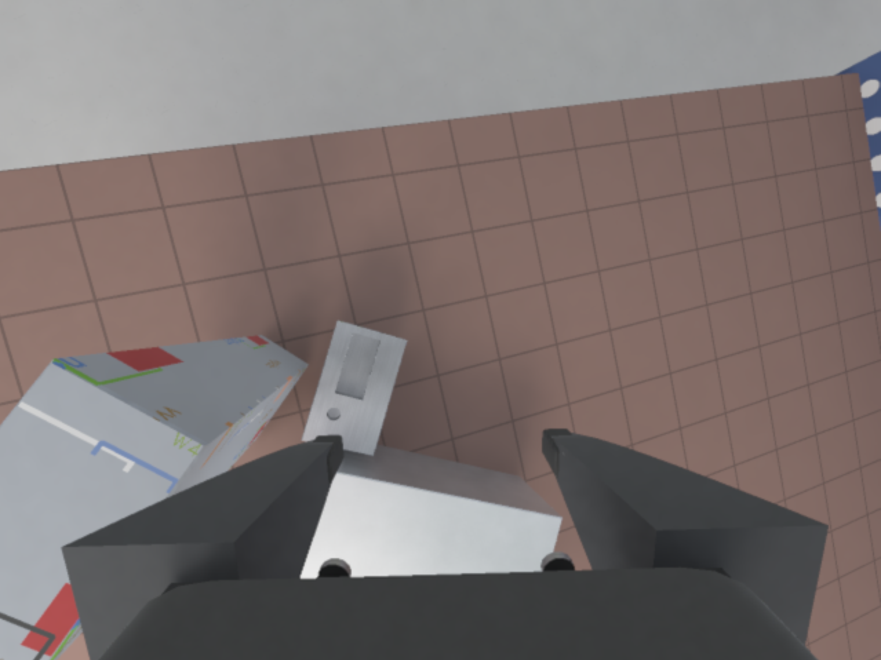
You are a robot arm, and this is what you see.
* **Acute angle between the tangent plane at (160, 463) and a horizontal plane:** 0 deg
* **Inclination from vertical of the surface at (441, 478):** 0 deg
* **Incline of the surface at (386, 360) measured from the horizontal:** 0 deg
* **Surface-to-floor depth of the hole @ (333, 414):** 7 millimetres
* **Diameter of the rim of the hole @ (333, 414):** 9 millimetres
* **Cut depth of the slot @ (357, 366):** 8 millimetres
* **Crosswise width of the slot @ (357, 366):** 20 millimetres
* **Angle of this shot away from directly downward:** 12 deg
